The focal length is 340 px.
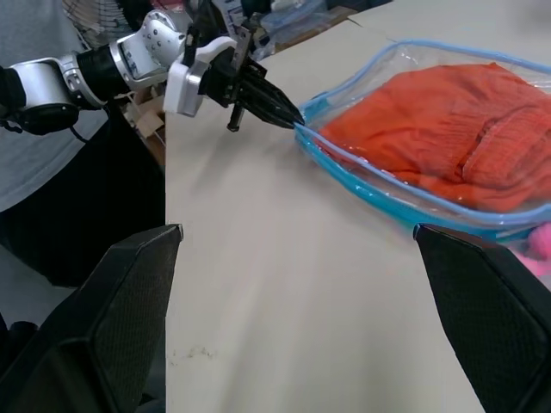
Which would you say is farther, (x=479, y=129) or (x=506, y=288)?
(x=479, y=129)

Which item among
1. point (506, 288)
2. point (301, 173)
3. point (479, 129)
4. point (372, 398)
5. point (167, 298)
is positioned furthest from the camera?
point (301, 173)

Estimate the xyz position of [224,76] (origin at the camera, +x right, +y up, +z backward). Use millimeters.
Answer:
(-45, 125, -326)

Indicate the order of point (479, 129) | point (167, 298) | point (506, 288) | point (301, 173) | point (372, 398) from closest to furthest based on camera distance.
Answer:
point (506, 288)
point (167, 298)
point (372, 398)
point (479, 129)
point (301, 173)

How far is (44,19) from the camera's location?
53.5cm

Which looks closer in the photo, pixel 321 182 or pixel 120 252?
pixel 120 252

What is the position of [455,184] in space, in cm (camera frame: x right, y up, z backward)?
(13.2, 1.6, -24.2)

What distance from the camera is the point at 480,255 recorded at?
7.1 centimetres

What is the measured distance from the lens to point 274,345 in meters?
0.23

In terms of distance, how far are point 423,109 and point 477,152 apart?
2.71 inches

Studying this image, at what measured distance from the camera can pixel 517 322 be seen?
6.0 centimetres

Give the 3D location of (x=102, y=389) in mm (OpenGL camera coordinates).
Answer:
(-29, -32, -58)

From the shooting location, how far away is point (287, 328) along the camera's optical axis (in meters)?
0.23

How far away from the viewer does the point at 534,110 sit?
246 millimetres

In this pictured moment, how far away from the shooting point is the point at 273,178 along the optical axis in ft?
1.21

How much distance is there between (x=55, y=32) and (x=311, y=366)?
0.67 meters

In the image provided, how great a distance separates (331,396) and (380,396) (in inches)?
1.08

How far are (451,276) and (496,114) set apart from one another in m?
0.23

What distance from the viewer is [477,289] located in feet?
0.23

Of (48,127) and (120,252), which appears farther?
(48,127)

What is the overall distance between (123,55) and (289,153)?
0.703 ft

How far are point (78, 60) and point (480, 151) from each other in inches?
16.12

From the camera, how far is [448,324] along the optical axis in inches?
3.25
